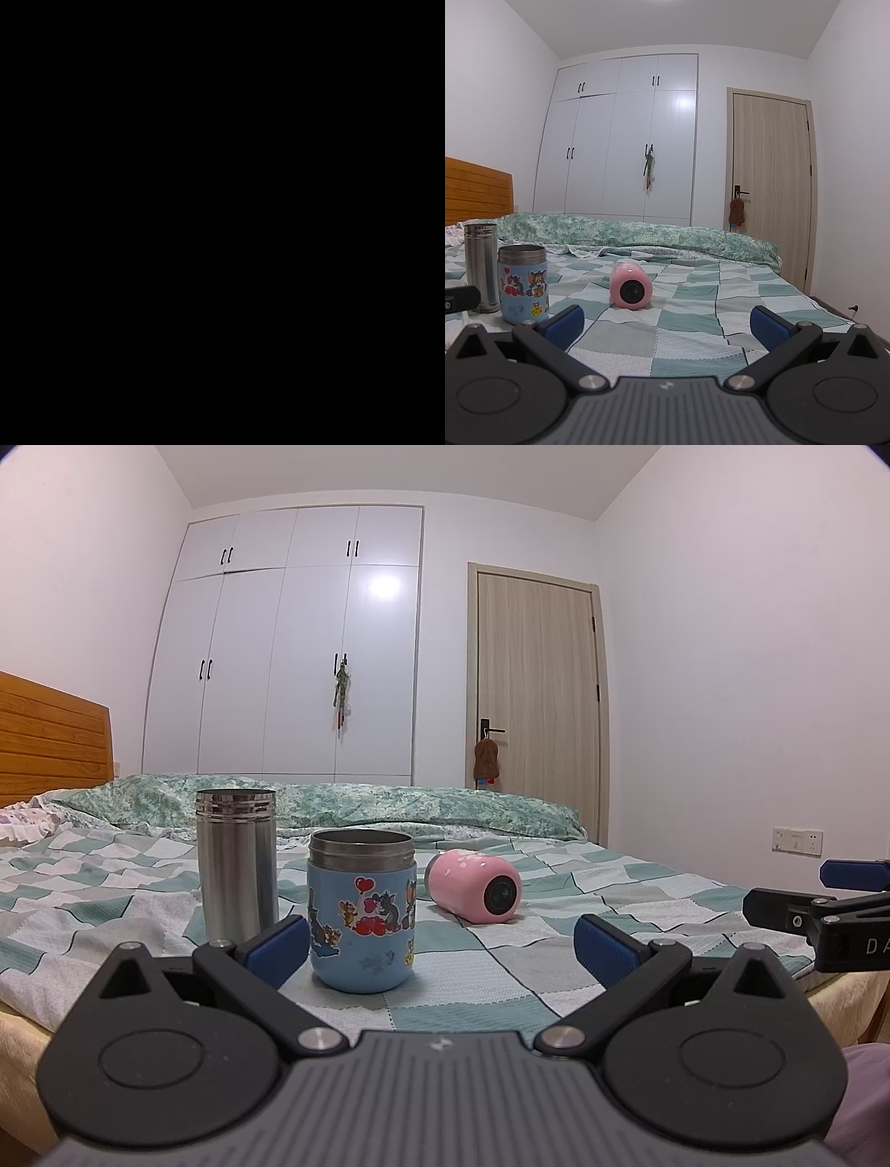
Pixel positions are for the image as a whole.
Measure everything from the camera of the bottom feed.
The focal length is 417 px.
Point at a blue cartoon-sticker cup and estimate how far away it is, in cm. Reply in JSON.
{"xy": [361, 912], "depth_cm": 26.7}
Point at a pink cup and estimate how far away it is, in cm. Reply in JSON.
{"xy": [474, 886], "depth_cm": 45.1}
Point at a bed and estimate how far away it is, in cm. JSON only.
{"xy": [639, 889], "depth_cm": 54.2}
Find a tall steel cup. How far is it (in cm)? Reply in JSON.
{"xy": [237, 865], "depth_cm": 26.4}
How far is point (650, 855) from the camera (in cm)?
211.0
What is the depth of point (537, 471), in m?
2.02
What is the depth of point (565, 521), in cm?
242.3
